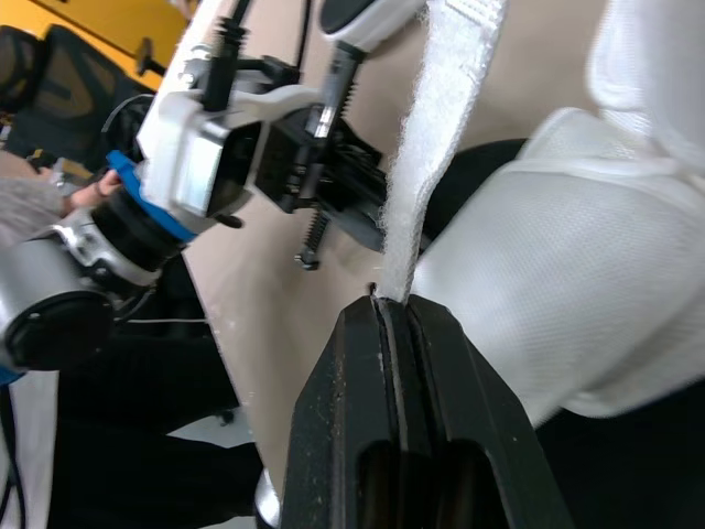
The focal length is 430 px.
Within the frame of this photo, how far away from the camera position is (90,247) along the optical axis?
0.26 m

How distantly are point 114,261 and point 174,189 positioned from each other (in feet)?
0.34

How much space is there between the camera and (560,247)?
13.3 cm

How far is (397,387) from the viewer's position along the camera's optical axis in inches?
2.47

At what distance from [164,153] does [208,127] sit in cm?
2.3

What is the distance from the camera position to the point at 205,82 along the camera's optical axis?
7.00 inches

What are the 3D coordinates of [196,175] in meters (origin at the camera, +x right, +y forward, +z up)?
(-0.066, 0.182, 0.039)

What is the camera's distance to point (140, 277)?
270 millimetres

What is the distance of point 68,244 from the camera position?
0.26m

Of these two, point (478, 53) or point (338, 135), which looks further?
point (338, 135)

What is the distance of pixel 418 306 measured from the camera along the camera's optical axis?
8.1 cm

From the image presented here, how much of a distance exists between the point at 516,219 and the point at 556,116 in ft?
0.15

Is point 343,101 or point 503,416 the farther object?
point 343,101

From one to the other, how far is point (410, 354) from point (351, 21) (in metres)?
0.29

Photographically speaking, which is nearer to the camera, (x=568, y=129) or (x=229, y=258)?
(x=568, y=129)

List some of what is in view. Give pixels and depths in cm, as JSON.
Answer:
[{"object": "limp white webbing strap", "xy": [420, 211], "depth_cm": 8.5}]

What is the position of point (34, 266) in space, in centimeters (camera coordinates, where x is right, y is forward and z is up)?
(-18.9, 25.3, 0.1)

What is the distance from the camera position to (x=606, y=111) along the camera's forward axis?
139 millimetres
